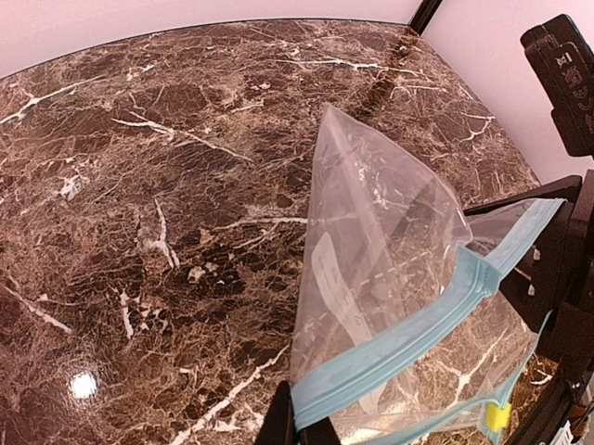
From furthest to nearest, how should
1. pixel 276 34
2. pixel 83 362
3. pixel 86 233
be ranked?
pixel 276 34 → pixel 86 233 → pixel 83 362

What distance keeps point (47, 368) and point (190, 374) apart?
4.98 inches

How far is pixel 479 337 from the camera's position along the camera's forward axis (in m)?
0.300

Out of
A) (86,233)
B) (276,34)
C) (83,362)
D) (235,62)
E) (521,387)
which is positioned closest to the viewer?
(83,362)

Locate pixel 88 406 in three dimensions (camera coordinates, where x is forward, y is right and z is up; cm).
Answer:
(19.0, -16.0, -14.6)

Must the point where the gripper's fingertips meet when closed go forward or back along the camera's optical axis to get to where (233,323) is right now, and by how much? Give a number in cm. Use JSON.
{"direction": "forward", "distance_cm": 16.0}

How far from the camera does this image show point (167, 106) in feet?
1.095

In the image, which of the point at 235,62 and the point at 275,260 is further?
the point at 235,62

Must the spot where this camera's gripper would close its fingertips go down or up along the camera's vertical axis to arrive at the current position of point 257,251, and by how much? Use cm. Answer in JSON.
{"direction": "up", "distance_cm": 2.9}

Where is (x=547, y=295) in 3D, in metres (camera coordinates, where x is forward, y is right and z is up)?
(0.117, 0.126, -0.035)

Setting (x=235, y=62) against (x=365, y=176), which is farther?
(x=235, y=62)

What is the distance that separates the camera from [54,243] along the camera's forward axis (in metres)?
0.237

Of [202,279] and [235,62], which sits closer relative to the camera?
[202,279]

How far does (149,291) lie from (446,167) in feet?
1.302

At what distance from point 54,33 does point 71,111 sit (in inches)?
6.87

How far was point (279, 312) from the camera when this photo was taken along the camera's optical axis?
0.266 metres

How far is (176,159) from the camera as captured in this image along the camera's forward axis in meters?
0.306

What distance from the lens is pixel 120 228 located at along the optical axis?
26.1 cm

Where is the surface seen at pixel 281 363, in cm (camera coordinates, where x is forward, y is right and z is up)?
(24.7, -0.6, -11.6)

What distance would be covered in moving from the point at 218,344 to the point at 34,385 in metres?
0.170

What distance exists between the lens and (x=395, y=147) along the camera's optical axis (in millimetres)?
392

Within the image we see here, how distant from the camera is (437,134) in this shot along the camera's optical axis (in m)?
0.432

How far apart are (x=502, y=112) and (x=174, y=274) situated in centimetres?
67.4

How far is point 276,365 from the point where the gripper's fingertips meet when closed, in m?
0.165

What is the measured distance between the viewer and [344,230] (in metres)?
0.317

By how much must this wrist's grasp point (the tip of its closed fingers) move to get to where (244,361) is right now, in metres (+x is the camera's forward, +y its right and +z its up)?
(0.148, -0.038, -0.058)

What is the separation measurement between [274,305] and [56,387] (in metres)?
0.205
